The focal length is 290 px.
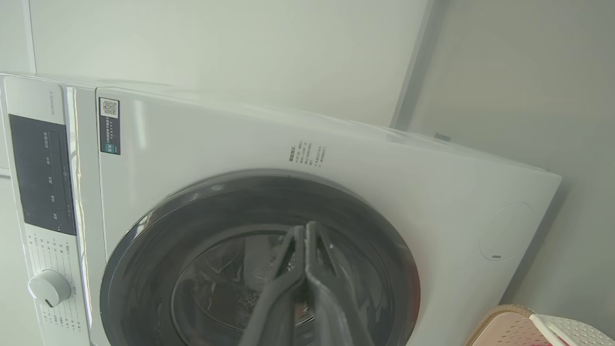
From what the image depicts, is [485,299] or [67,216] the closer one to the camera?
[67,216]

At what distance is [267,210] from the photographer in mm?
351

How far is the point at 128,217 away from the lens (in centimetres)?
34.1

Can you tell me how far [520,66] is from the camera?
0.573 meters

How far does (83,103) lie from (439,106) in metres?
0.789

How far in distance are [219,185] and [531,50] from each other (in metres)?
0.609

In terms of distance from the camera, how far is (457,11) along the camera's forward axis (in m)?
0.797

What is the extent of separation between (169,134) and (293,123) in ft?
0.458

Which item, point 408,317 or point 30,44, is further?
point 30,44

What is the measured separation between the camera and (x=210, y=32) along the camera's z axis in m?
0.769

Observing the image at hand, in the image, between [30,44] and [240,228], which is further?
[30,44]

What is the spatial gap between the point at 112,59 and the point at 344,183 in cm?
72.2

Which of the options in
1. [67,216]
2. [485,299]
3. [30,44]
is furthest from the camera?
[30,44]

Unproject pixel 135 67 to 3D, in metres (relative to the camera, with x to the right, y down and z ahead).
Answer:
(-0.442, -0.269, 0.759)

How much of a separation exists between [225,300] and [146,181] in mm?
263

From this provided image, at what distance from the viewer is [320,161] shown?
0.360 meters

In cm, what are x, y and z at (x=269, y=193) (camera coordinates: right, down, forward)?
(-4.5, 2.4, 33.8)

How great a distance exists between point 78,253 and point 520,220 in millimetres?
622

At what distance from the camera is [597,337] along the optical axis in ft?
1.018

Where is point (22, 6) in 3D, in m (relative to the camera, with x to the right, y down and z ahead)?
(-0.696, -0.409, 0.702)

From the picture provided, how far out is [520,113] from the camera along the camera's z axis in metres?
0.558

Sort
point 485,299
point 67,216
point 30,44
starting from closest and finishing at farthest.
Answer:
point 67,216, point 485,299, point 30,44

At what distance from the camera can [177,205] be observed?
0.324m
